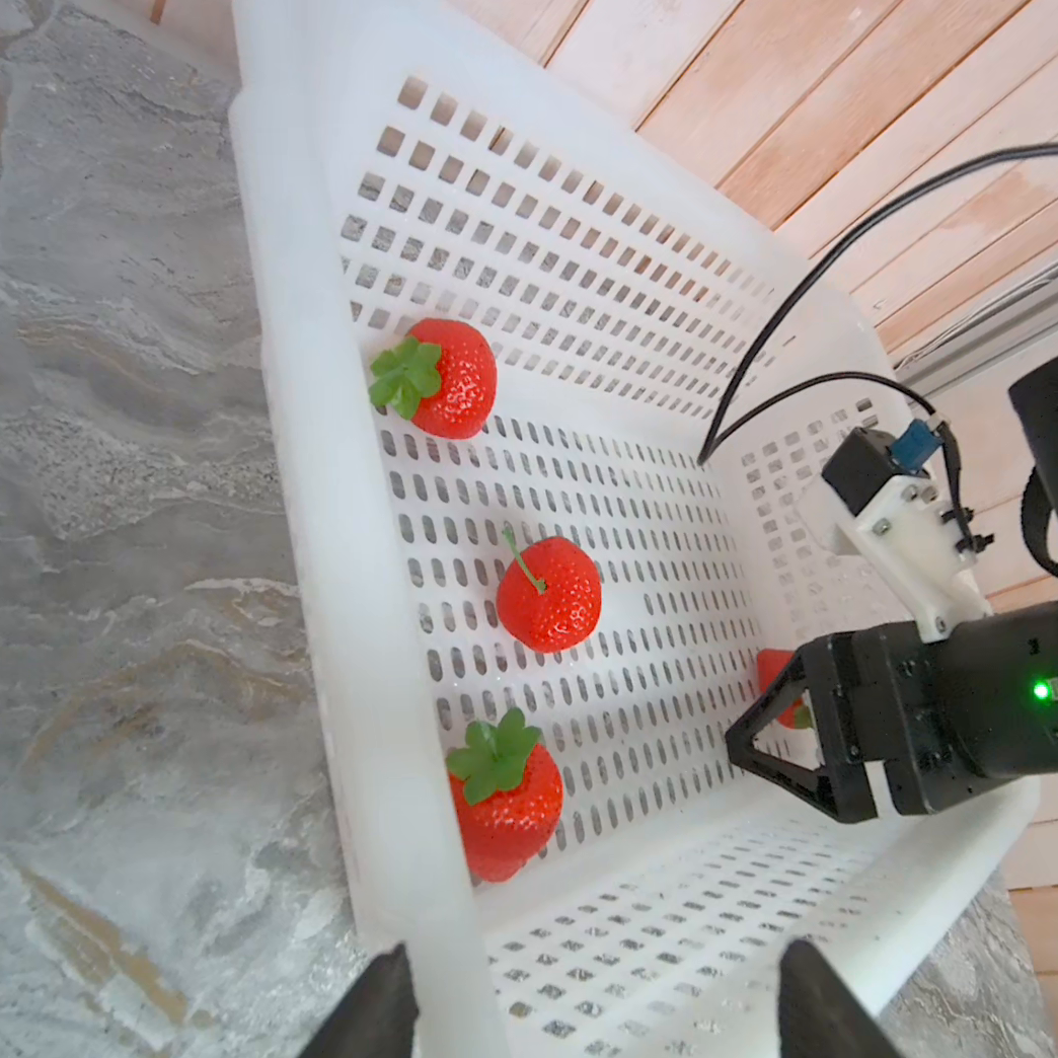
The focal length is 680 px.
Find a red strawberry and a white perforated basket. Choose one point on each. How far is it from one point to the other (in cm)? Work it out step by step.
Red strawberry: at (547, 592), depth ~ 23.8 cm
White perforated basket: at (440, 186), depth ~ 20.8 cm
Difference across the image ~ 12.0 cm
Depth difference = 23.8 - 20.8 = 3.0 cm
Distance = sqrt(difference across the image**2 + depth difference**2) = sqrt(12.0**2 + 3.0**2) = 12.4 cm
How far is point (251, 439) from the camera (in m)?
0.22
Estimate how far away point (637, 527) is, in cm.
32.9
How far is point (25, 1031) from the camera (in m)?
0.14
